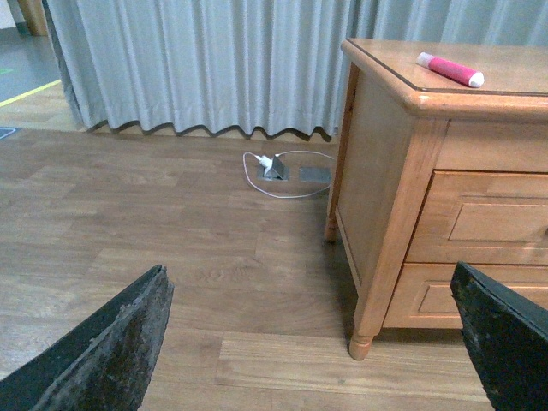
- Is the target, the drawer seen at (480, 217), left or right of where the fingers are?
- The answer is right.
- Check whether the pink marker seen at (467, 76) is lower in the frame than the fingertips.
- No.
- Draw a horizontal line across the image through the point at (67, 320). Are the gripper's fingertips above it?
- Yes.
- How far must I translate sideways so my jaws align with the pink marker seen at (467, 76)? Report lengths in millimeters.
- Should be 202 mm right.
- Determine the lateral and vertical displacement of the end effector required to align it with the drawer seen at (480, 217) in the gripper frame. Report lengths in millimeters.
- Move the gripper 267 mm right and 168 mm down.
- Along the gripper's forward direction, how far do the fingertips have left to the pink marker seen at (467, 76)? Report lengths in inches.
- Something like 12.4 in.
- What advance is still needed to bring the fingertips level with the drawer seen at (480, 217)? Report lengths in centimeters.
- Looks like 30.8 cm.
